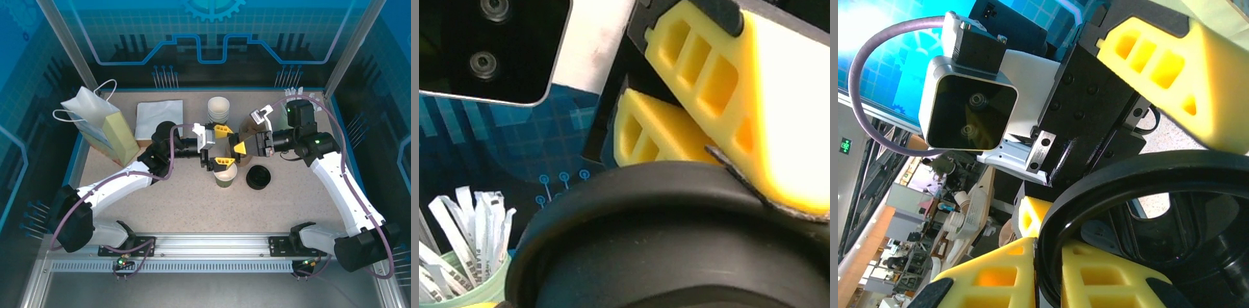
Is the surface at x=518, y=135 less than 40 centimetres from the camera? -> nope
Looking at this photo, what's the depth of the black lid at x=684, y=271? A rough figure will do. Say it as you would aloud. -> seven centimetres
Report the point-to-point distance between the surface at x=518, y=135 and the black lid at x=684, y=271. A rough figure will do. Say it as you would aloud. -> sixty-seven centimetres
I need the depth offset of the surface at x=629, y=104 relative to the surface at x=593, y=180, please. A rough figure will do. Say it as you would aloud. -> four centimetres
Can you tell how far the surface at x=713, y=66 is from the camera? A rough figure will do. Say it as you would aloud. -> eight centimetres
